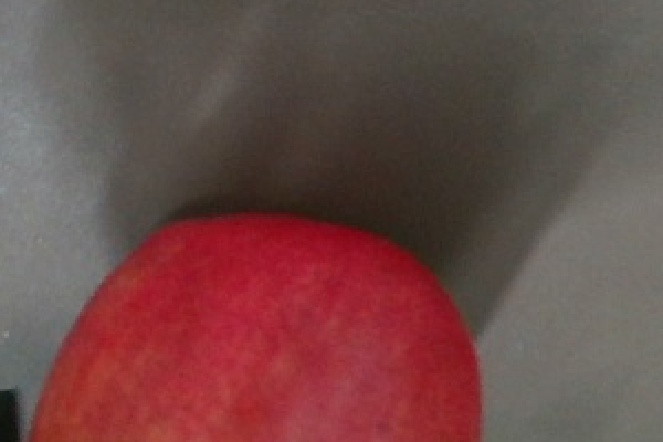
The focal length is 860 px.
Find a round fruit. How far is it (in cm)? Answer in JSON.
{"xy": [259, 403], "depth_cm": 11.5}
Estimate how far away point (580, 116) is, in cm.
15.1
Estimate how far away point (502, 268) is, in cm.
16.4
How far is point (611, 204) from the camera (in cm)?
15.8
